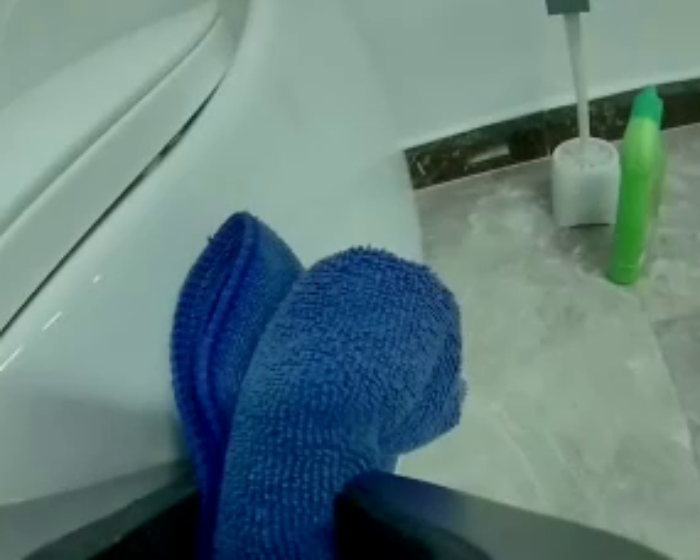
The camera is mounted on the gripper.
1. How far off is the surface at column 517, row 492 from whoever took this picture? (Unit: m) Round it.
roughly 0.35m
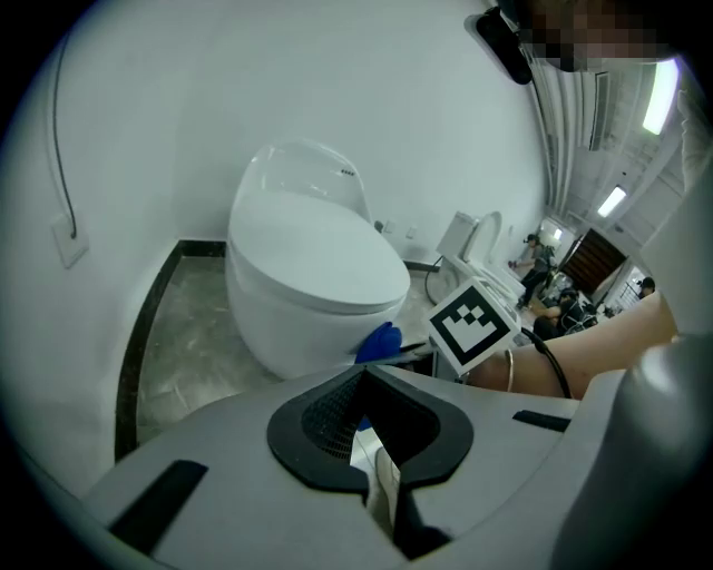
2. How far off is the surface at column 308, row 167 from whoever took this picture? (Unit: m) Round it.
roughly 0.45m
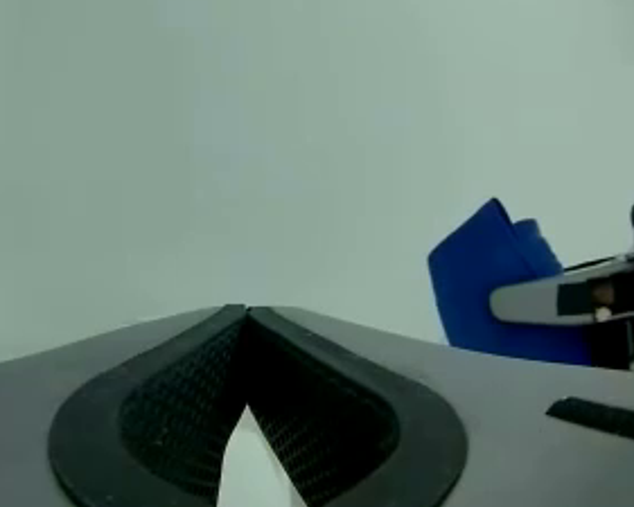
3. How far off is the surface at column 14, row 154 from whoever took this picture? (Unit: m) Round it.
roughly 0.68m
